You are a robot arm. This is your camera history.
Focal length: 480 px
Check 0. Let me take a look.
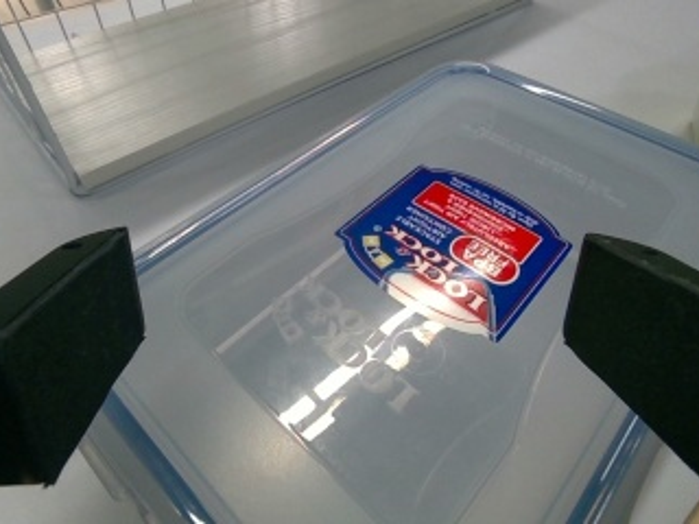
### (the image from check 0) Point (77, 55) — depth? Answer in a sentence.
The camera is separated from point (77, 55) by 30.9 cm.

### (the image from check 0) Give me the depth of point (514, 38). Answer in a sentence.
The camera sees point (514, 38) at a depth of 36.9 cm.

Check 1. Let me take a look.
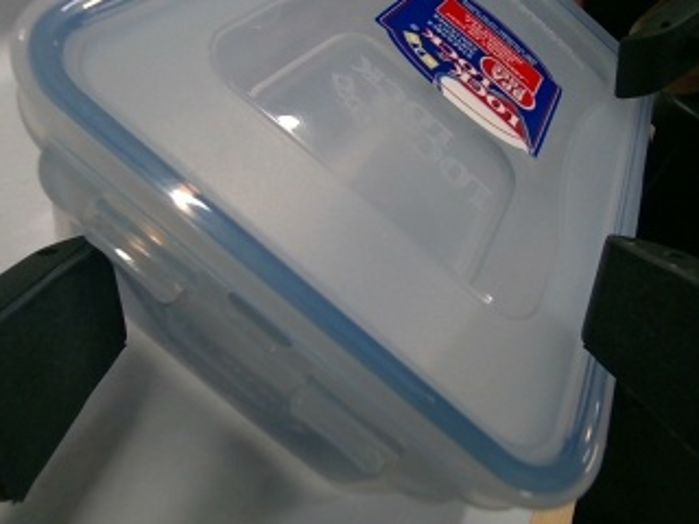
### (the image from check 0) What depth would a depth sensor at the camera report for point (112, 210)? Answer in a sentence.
The camera sees point (112, 210) at a depth of 23.3 cm.

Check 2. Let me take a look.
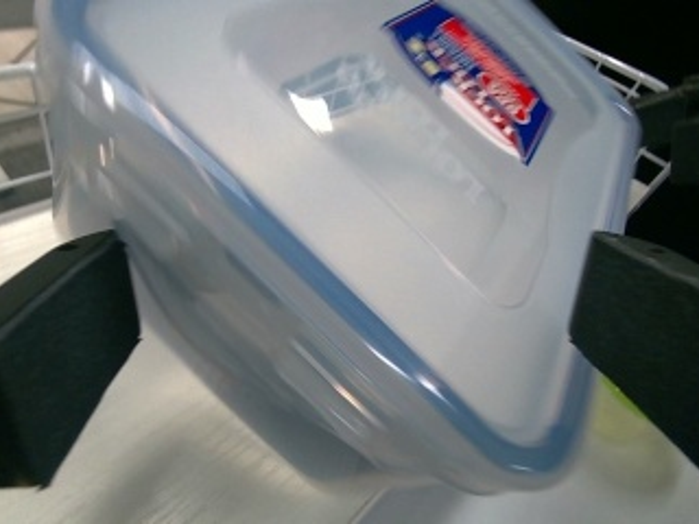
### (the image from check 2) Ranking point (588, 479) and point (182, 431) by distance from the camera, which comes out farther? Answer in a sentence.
Between point (588, 479) and point (182, 431), the more distant from the lens is point (588, 479).

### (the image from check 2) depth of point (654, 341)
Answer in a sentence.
The distance from the camera to point (654, 341) comes out to 7.9 cm.

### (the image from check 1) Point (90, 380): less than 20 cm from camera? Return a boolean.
True

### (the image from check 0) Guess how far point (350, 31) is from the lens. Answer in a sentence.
The camera sees point (350, 31) at a depth of 33.7 cm.

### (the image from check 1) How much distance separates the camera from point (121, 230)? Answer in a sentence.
Looking through the camera, point (121, 230) is about 7.7 cm away.

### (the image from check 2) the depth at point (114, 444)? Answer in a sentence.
Measured from the camera, point (114, 444) is 29.0 cm away.

